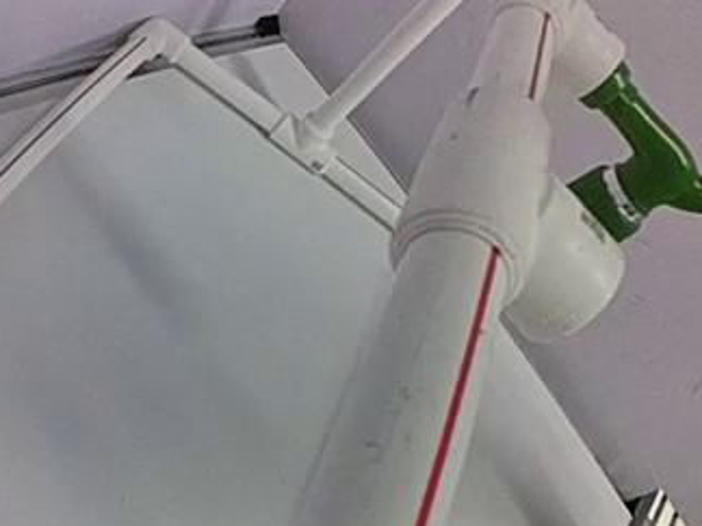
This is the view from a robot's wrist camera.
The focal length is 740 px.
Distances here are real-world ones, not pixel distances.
Distance, point <193, 14> to point <406, 122>? No need to be exact. 27 centimeters
please estimate depth for point <679, 466>
No need to be exact. 78 centimeters
If I'm looking through this camera, how far away is point <308, 282>? No need to be exact. 68 centimeters
Has point <653, 232> got more than 50 centimeters of space between it and the camera? yes
